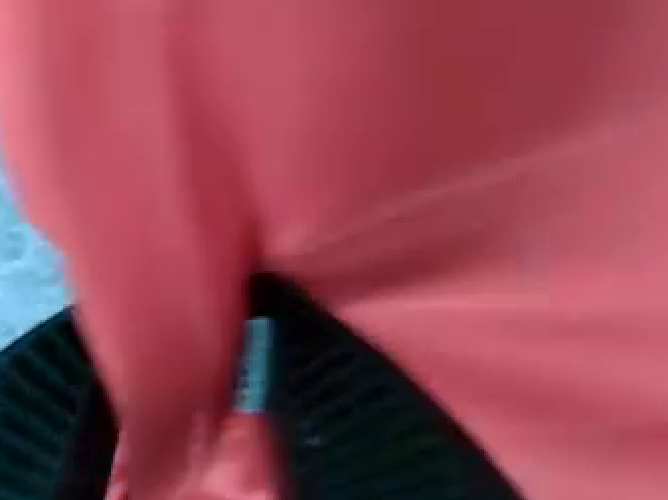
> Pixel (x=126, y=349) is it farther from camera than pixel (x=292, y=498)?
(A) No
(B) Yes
(B) Yes
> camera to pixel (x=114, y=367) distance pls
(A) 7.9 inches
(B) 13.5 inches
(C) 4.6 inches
(C) 4.6 inches
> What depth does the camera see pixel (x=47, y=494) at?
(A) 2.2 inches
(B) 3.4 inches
(B) 3.4 inches
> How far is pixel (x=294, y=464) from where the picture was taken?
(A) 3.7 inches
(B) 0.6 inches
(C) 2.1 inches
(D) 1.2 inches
(A) 3.7 inches
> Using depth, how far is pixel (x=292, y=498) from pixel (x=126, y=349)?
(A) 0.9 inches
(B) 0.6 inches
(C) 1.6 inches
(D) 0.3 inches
(C) 1.6 inches
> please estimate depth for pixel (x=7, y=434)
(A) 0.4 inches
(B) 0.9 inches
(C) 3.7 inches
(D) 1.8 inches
(C) 3.7 inches
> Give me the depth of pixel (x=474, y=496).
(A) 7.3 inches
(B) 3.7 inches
(B) 3.7 inches
